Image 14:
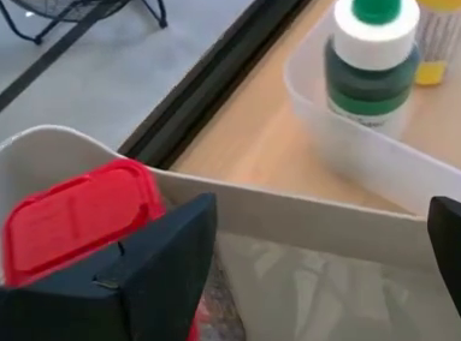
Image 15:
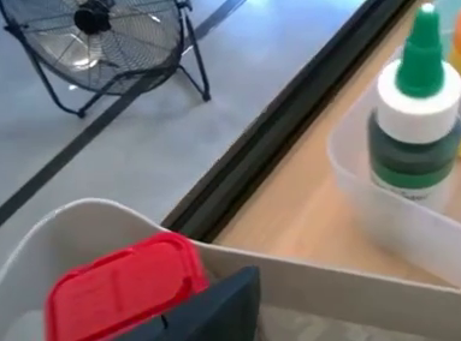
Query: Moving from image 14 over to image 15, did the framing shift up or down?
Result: up
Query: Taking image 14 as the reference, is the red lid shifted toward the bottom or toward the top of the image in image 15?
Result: toward the bottom
